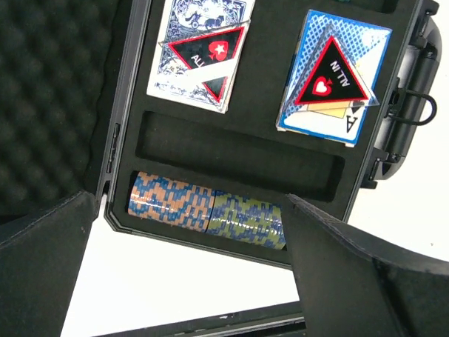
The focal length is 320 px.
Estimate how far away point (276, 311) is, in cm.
35.1
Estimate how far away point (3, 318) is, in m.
0.081
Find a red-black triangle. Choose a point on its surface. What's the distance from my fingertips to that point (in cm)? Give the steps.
Where the fingertips would meet: pixel (186, 199), depth ~ 14.9 cm
Red-black triangle: pixel (333, 84), depth ~ 24.0 cm
Ahead = object depth - fingertip depth = 24.0 - 14.9 = 9.1 cm
Right of the fingertips ~ 10.7 cm
Down from the fingertips ~ -7.6 cm
Total distance = sqrt(ahead**2 + right**2 + down**2) = sqrt(9.1**2 + 10.7**2 + (-7.6)**2) = 16.0 cm
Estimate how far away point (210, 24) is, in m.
0.244
